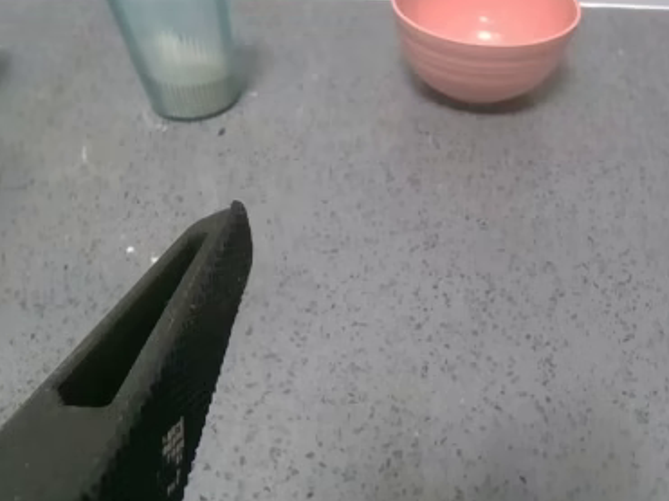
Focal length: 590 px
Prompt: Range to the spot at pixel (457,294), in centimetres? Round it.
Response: about 33cm

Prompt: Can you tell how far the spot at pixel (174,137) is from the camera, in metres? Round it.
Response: about 0.46m

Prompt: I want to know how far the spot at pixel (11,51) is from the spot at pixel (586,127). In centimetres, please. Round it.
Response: about 51cm

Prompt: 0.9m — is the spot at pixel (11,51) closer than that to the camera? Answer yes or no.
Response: yes

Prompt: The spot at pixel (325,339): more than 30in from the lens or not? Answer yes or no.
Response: no

